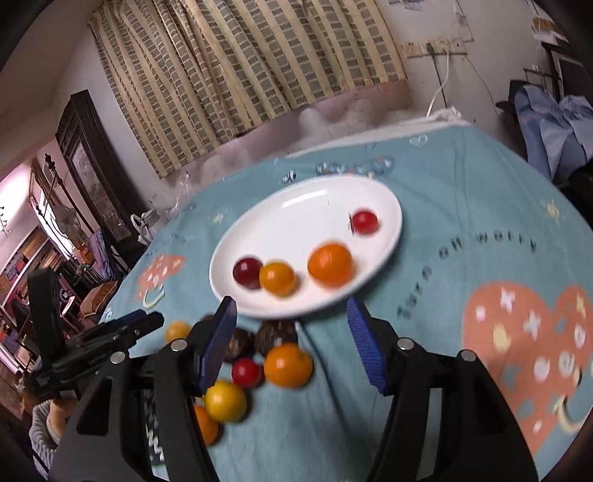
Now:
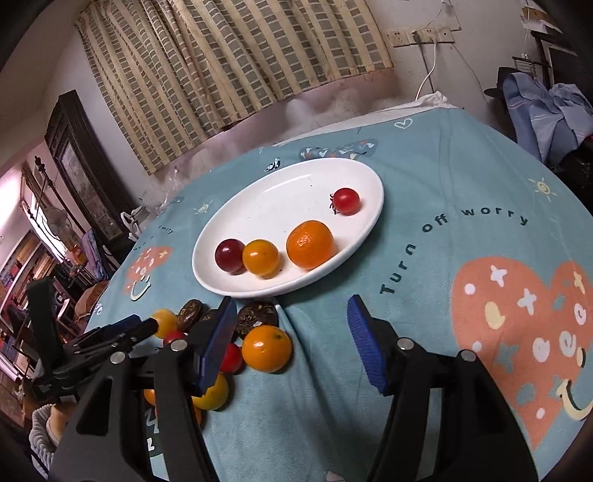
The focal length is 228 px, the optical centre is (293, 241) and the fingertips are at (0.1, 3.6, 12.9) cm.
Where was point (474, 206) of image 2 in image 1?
[487, 230]
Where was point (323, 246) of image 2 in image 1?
[342, 267]
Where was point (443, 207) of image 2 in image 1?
[458, 231]
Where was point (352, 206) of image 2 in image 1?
[370, 227]
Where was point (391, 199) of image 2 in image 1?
[409, 222]
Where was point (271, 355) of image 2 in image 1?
[292, 374]
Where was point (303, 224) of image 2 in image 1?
[322, 244]
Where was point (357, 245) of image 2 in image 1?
[376, 269]
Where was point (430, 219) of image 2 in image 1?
[445, 243]
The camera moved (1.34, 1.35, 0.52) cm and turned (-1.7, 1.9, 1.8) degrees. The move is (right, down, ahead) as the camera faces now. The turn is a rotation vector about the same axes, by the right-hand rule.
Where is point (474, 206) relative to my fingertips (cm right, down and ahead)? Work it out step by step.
Match in image 1: (487, 230)
Lens distortion: too large to triangulate
Depth by eye ~ 16.0 cm
Right of the camera ~ 16.8 cm
Down from the camera ~ -3.3 cm
From the fingertips = (right, down, depth) - fingertips = (16.8, -3.3, 16.0) - (0.1, 3.6, 12.9) = (16.7, -6.9, 3.1) cm
Would the fingertips close on that exact spot? no
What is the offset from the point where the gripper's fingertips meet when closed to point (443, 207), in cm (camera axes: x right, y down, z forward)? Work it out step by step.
Match in image 1: (458, 231)
Lens distortion: too large to triangulate
Depth by eye ~ 17.9 cm
Right of the camera ~ 14.1 cm
Down from the camera ~ -3.2 cm
From the fingertips = (right, down, depth) - fingertips = (14.1, -3.2, 17.9) - (0.1, 3.6, 12.9) = (14.0, -6.8, 5.0) cm
Would the fingertips close on that exact spot? no
